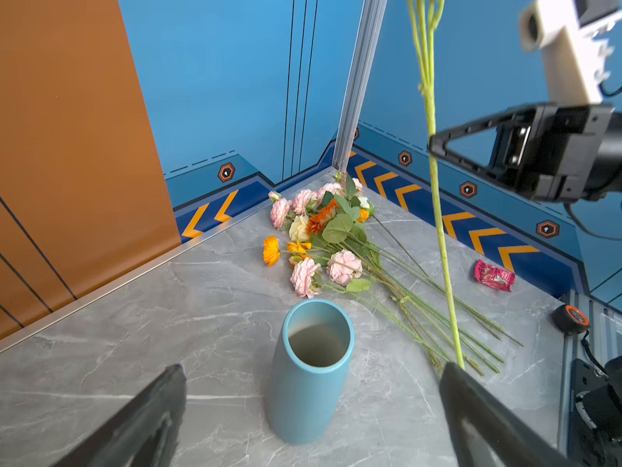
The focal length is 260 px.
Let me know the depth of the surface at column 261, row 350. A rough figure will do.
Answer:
approximately 18in
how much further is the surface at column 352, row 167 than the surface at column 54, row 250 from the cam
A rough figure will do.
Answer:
approximately 21in
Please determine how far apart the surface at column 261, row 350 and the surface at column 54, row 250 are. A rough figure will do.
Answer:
approximately 14in
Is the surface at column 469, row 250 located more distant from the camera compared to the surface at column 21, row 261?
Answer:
yes
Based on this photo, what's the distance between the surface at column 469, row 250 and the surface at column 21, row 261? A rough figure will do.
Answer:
approximately 36in
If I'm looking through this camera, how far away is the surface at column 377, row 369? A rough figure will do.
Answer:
approximately 18in
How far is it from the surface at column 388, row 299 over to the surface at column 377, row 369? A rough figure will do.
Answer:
approximately 6in
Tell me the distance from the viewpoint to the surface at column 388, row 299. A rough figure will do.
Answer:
approximately 22in
